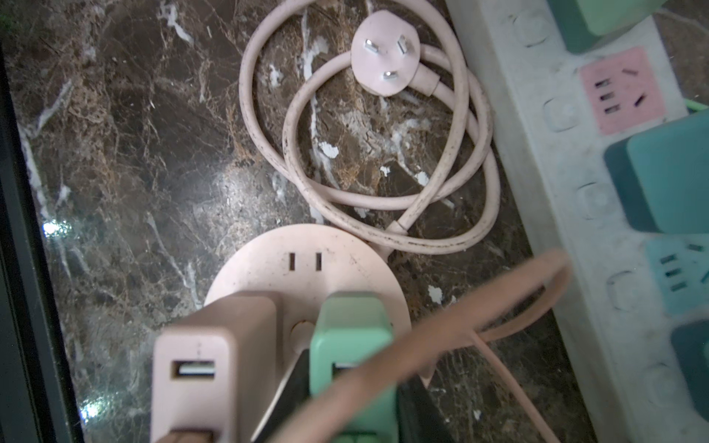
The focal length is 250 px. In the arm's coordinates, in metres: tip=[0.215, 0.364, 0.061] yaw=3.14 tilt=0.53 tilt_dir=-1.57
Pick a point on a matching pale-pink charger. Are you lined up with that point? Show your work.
Matching pale-pink charger: at (214, 360)
Going straight down, the gripper lands at: (351, 361)
Offset right in the image ≈ -0.041 m
Offset up in the image ≈ 0.010 m
Image right, in the arm's axes = (cos(yaw), sin(yaw)) = (cos(3.14), sin(3.14)) = (-1.000, 0.002)
Image up, in the arm's axes = (-sin(yaw), cos(yaw)) = (-0.002, -1.000)
Move = offset right * image right + offset up * image up = -0.041 * (-1.000, 0.002) + 0.010 * (-0.002, -1.000) = (0.041, -0.010) m
New position = tip + move = (0.215, 0.364) + (0.041, -0.010) = (0.256, 0.354) m
Distance to move = sqrt(0.041^2 + (-0.010)^2) = 0.042 m
Lined up (within 0.02 m)? 0.042 >= 0.02, so no
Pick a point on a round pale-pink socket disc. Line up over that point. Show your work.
Round pale-pink socket disc: at (269, 260)
Going straight down, the gripper lands at: (351, 361)
Offset right in the image ≈ -0.039 m
Offset up in the image ≈ 0.034 m
Image right, in the arm's axes = (cos(yaw), sin(yaw)) = (cos(3.14), sin(3.14)) = (-1.000, 0.002)
Image up, in the arm's axes = (-sin(yaw), cos(yaw)) = (-0.002, -1.000)
Move = offset right * image right + offset up * image up = -0.039 * (-1.000, 0.002) + 0.034 * (-0.002, -1.000) = (0.039, -0.034) m
New position = tip + move = (0.215, 0.364) + (0.039, -0.034) = (0.254, 0.330) m
Distance to move = sqrt(0.039^2 + (-0.034)^2) = 0.052 m
Lined up to begin with (within 0.02 m)? 0.052 >= 0.02, so no
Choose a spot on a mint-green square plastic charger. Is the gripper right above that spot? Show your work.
Mint-green square plastic charger: at (353, 337)
Going straight down, the gripper lands at: (351, 361)
Offset right in the image ≈ 0.000 m
Offset up in the image ≈ 0.017 m
Image right, in the arm's axes = (cos(yaw), sin(yaw)) = (cos(3.14), sin(3.14)) = (-1.000, 0.002)
Image up, in the arm's axes = (-sin(yaw), cos(yaw)) = (-0.002, -1.000)
Move = offset right * image right + offset up * image up = 0.000 * (-1.000, 0.002) + 0.017 * (-0.002, -1.000) = (0.000, -0.017) m
New position = tip + move = (0.215, 0.364) + (0.000, -0.017) = (0.215, 0.347) m
Distance to move = sqrt(0.000^2 + (-0.017)^2) = 0.017 m
Lined up (within 0.02 m)? 0.017 < 0.02, so yes
